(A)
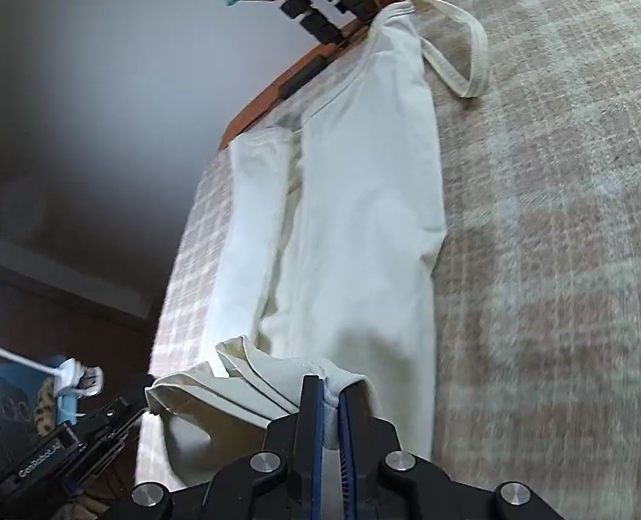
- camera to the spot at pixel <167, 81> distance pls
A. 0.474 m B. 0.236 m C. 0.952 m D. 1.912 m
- A. 0.474 m
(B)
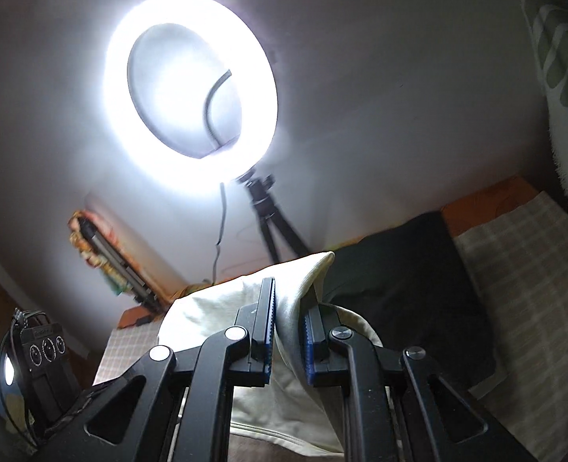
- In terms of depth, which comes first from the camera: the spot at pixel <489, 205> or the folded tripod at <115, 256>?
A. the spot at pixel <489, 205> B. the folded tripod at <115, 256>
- A. the spot at pixel <489, 205>
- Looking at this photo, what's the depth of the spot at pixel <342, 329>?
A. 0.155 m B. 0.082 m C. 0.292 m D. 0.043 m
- B. 0.082 m
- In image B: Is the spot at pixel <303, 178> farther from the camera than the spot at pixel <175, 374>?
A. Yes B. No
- A. Yes
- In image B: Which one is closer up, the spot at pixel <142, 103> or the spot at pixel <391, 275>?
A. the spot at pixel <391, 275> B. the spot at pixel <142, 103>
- A. the spot at pixel <391, 275>
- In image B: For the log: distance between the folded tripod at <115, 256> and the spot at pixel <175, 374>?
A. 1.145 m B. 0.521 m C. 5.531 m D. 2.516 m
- B. 0.521 m
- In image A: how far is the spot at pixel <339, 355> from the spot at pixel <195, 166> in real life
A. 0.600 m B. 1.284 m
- A. 0.600 m
